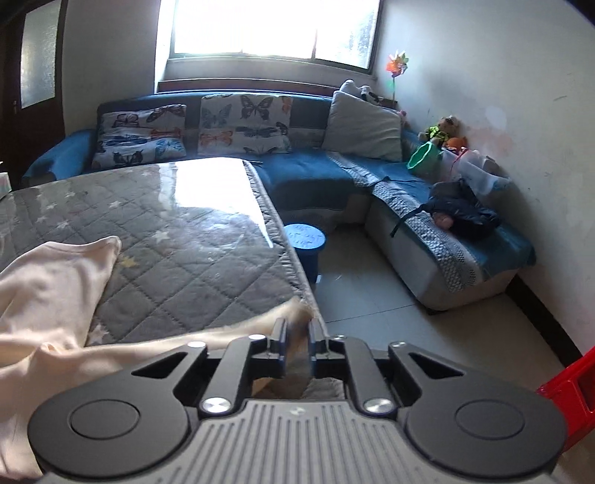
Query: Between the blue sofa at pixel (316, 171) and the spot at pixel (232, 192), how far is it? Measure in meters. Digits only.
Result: 1.122
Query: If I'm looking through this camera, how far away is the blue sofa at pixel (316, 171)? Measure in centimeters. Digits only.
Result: 148.0
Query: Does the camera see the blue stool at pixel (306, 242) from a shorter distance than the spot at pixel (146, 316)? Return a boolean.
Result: False
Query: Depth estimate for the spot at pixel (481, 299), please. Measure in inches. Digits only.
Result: 50.8
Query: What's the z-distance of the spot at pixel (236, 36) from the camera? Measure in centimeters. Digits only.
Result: 192.6
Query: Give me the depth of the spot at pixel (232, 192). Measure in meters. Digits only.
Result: 0.441
